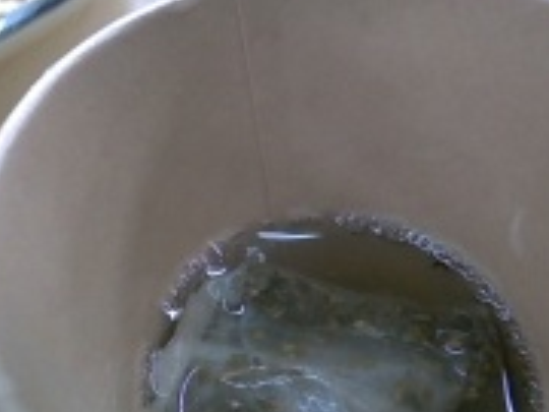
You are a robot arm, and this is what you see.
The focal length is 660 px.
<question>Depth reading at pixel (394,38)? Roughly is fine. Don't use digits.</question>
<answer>Eleven centimetres</answer>
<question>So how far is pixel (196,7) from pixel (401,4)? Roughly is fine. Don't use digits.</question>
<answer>Three centimetres</answer>
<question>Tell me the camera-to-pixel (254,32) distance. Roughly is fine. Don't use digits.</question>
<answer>Eleven centimetres</answer>
